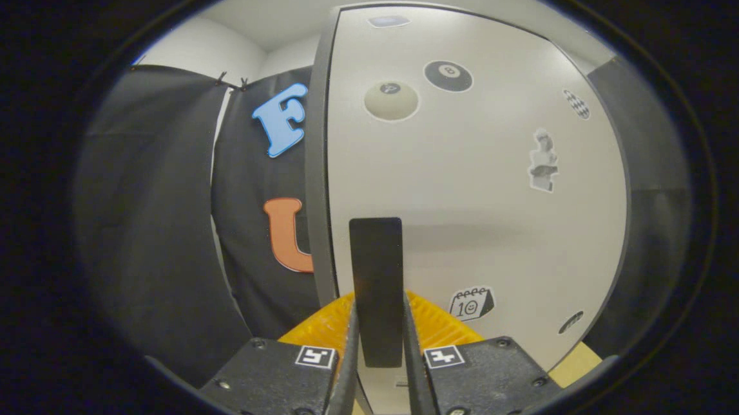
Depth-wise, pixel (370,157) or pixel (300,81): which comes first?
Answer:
pixel (370,157)
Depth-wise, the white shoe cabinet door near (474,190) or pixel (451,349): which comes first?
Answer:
pixel (451,349)
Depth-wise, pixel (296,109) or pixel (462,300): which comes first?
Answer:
pixel (462,300)
